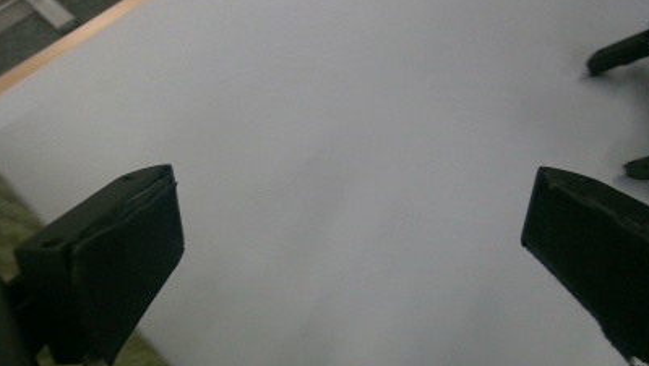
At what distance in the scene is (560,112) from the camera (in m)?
0.284

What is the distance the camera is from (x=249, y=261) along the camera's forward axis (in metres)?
0.237

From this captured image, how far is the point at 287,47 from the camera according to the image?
0.313m

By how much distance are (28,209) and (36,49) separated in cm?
128.9

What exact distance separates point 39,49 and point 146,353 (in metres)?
1.409

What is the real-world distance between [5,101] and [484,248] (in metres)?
0.392

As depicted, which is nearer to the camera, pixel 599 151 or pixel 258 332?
pixel 258 332

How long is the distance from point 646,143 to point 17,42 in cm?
164.2

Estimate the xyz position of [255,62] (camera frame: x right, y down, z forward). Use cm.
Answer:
(-6.0, -10.5, 30.7)

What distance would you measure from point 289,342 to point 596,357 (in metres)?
0.189

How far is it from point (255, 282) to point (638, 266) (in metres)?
0.204

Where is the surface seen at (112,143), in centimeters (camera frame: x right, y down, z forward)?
(-16.5, -3.1, 27.5)

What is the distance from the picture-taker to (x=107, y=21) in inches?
13.03

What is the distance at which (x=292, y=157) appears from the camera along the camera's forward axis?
0.883 ft

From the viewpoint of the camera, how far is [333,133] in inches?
10.91

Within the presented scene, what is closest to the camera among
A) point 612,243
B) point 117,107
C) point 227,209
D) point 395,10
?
point 612,243

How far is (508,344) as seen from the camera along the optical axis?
21.4 centimetres

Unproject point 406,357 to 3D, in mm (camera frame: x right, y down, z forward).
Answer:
(50, 106, 212)

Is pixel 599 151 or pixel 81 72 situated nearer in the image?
pixel 599 151

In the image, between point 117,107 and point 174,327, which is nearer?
point 174,327

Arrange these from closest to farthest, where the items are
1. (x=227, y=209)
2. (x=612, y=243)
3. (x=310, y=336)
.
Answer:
(x=612, y=243)
(x=310, y=336)
(x=227, y=209)

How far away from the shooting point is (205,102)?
0.291 metres

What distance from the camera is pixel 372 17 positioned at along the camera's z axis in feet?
1.073
